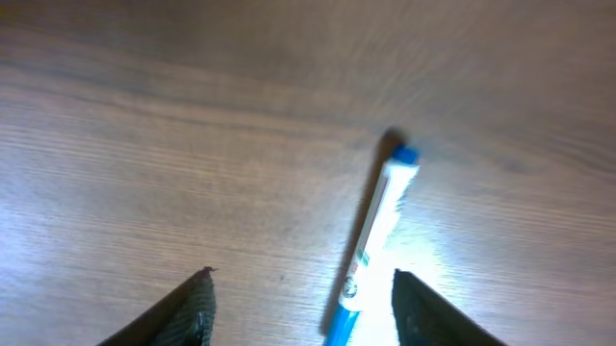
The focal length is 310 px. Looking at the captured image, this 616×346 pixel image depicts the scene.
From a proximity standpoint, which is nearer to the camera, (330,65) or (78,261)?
(330,65)

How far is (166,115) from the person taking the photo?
164 millimetres

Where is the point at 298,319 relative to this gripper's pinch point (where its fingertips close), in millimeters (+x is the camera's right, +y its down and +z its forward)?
(-4, 62, 108)

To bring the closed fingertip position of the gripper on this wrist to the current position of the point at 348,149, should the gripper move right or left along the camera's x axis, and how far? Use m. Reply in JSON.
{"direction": "right", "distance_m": 0.024}

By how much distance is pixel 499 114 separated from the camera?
171 mm

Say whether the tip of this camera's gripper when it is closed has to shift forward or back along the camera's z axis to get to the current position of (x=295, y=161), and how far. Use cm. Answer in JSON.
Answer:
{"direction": "forward", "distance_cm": 7.9}

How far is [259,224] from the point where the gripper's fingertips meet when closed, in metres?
0.09

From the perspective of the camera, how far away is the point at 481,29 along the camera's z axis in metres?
0.16

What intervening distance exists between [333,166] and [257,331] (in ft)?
0.40

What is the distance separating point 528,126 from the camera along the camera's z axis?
0.568 feet

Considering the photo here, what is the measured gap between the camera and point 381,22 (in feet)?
0.51

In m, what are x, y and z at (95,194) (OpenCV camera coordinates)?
(-0.118, 0.013, 0.174)

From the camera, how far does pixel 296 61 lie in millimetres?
159

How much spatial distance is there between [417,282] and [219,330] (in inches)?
6.55

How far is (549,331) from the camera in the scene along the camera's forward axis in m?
0.21

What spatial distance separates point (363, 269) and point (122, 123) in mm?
154

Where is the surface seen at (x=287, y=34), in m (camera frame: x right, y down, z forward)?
(-0.009, -0.069, 0.155)

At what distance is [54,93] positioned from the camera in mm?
159

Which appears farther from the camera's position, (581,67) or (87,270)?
(87,270)

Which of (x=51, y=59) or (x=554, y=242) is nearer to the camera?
(x=51, y=59)

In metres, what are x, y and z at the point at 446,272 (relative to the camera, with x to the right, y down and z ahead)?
(0.089, 0.064, 0.197)

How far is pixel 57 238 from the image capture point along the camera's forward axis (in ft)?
0.59

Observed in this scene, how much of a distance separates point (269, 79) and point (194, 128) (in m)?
0.05

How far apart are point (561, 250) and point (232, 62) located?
22.9 centimetres

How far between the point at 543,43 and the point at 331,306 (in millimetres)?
191
